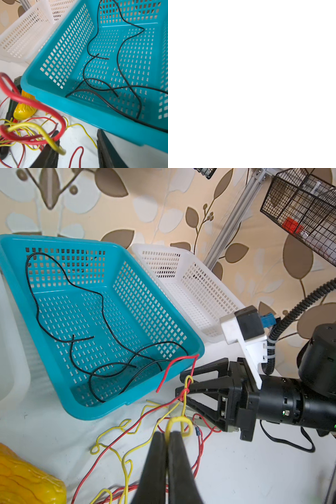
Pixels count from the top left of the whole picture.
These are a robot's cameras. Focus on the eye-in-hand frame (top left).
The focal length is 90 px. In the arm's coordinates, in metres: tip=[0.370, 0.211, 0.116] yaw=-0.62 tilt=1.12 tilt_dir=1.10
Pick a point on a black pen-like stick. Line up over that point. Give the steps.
Black pen-like stick: pixel (3, 151)
Spot straight below the gripper: (77, 135)
Error right in the picture ~ -0.208 m
Error up in the picture ~ -0.008 m
Picture right, in the arm's axes = (cos(yaw), sin(yaw)) = (cos(-0.62), sin(-0.62)) = (0.814, -0.581)
Picture up, in the arm's axes = (-sin(yaw), cos(yaw)) = (0.581, 0.814)
Move = error right * picture right + error up * picture up = -0.208 * (0.814, -0.581) + (-0.008) * (0.581, 0.814) = (-0.174, 0.114) m
Goal = tip + move = (0.370, 0.211) + (-0.174, 0.114) = (0.196, 0.325) m
Length of the move = sqrt((-0.174)**2 + 0.114**2) = 0.208 m
Lined up before moving (within 0.02 m)? 0.208 >= 0.02, so no
